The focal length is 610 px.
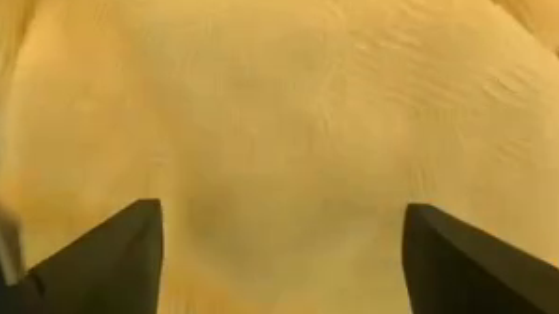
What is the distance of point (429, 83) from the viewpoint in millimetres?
115

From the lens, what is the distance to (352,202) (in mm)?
122

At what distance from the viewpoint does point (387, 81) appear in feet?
0.376

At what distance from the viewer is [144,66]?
0.375 ft

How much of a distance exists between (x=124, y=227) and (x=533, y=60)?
0.267 ft

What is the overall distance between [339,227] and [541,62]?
50 mm

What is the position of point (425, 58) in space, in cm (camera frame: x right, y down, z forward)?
(2.7, -1.8, 11.4)

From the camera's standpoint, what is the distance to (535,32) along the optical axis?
13.1cm

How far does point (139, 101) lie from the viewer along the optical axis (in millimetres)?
117

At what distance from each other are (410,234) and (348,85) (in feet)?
0.096

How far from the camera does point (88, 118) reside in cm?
11.9

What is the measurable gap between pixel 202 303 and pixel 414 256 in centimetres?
5.1

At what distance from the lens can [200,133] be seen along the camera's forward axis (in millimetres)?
117

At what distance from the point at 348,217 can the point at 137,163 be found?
0.044 meters

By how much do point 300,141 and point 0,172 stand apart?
6.1 cm

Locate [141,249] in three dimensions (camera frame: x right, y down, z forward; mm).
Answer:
(-20, 13, 85)

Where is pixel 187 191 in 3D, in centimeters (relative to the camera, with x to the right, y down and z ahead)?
(-1.9, 0.7, 12.2)

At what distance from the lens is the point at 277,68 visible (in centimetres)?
11.3
